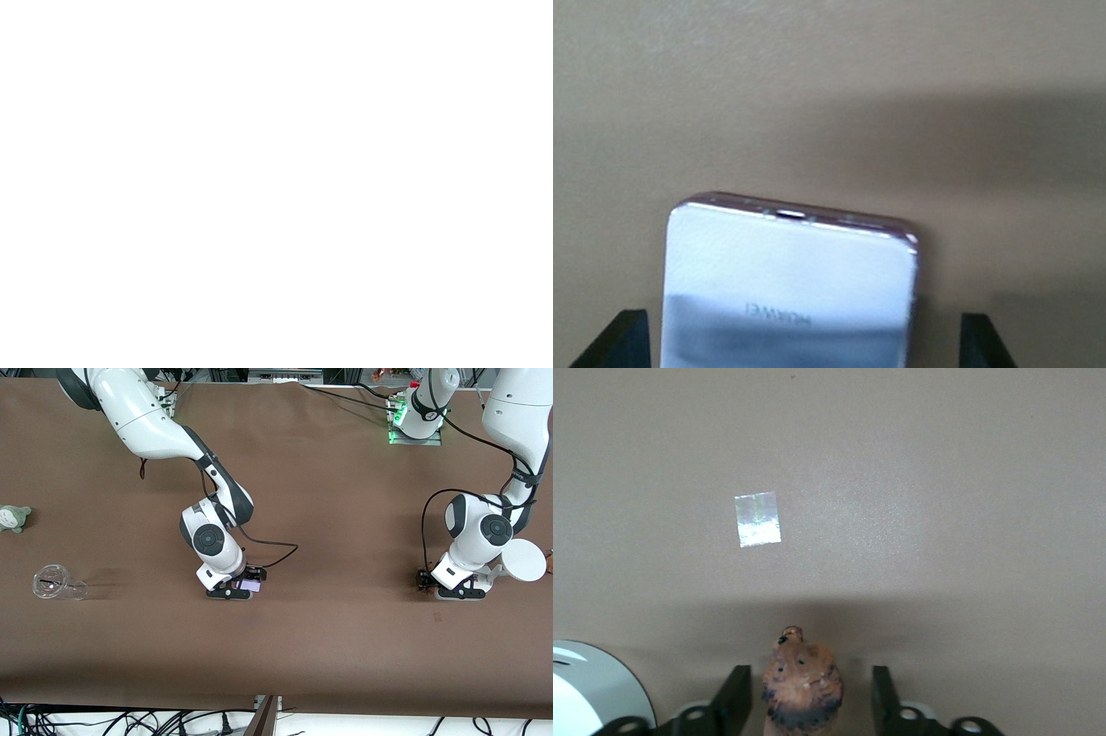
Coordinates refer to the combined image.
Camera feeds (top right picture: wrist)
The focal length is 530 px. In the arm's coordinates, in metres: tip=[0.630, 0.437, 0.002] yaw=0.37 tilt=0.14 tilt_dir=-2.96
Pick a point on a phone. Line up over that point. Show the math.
Phone: at (790, 338)
Spot straight below the gripper: (810, 326)
Gap right in the image ≈ -0.004 m
Gap up in the image ≈ 0.001 m
Image right, in the arm's axes = (cos(yaw), sin(yaw)) = (cos(0.37), sin(0.37)) = (0.932, 0.362)
Image up, in the arm's axes = (-sin(yaw), cos(yaw)) = (-0.362, 0.932)
Move = gap right * image right + gap up * image up = -0.004 * (0.932, 0.362) + 0.001 * (-0.362, 0.932) = (-0.004, -0.001) m
Target = tip + move = (0.630, 0.437) + (-0.004, -0.001) = (0.626, 0.436) m
Distance to move = sqrt((-0.004)^2 + (-0.001)^2) = 0.004 m
Lined up already (within 0.02 m)? 0.004 < 0.02, so yes
